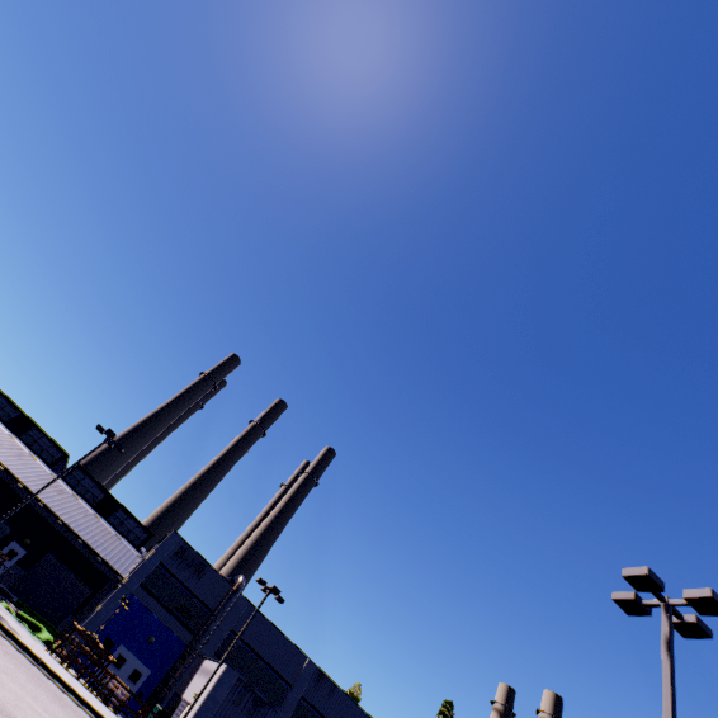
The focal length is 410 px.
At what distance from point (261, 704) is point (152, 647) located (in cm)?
1032

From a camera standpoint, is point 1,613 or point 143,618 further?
point 143,618

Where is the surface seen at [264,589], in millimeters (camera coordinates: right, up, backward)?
(-6927, -16535, -28566)

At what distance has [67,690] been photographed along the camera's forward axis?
17588 millimetres

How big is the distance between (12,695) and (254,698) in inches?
727

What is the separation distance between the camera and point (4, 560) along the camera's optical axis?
29989 mm

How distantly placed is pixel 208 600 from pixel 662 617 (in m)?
32.7

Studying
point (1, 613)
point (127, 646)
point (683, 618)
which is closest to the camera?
point (683, 618)

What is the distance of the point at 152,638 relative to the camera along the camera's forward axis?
96.4 feet

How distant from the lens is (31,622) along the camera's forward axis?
959 inches

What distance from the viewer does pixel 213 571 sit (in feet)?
111

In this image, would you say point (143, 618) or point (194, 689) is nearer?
point (194, 689)

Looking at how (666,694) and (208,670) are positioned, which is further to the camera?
(208,670)

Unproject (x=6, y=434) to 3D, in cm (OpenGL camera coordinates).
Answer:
(-3249, -700, -3570)

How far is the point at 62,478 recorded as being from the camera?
39289 mm

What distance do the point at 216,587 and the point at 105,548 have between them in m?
9.81

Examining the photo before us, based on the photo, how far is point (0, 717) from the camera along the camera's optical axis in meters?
8.82

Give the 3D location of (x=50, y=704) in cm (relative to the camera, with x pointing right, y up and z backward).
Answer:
(-1081, -1205, -1349)

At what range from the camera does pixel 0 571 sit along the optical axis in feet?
105

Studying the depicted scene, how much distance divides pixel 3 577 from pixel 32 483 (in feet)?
22.9

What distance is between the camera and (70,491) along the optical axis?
120 ft

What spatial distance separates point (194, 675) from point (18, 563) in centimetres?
1828

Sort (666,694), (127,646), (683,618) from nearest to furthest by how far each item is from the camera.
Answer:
(666,694) < (683,618) < (127,646)
